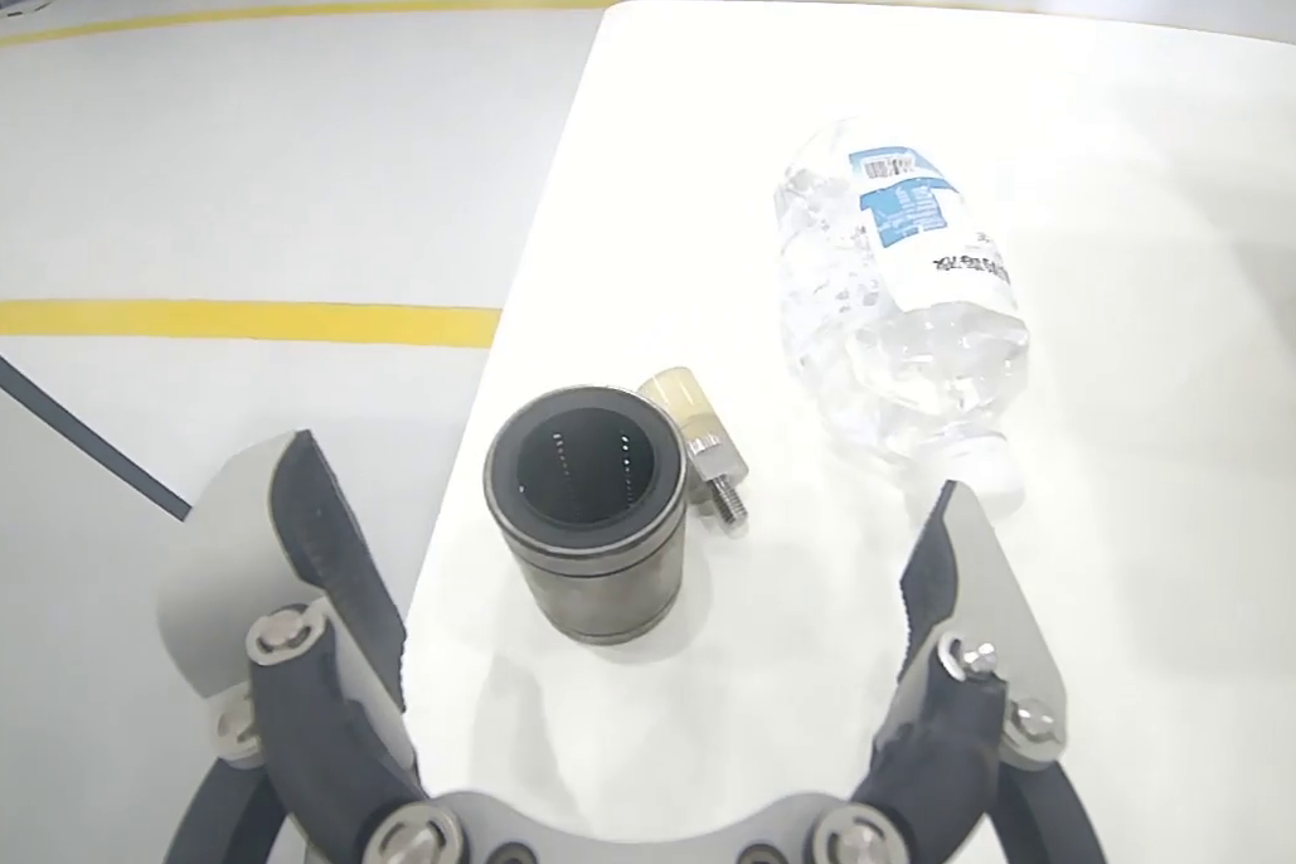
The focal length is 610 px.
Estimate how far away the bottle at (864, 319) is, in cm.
22.2
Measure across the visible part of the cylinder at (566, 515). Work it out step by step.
Physical size ≈ 4.6 cm
Opposite edges: (493, 515), (684, 515)
Apparent size = 684 − 493 = 191 px
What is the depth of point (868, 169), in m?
0.239
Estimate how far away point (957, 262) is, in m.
0.210
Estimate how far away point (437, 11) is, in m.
1.935
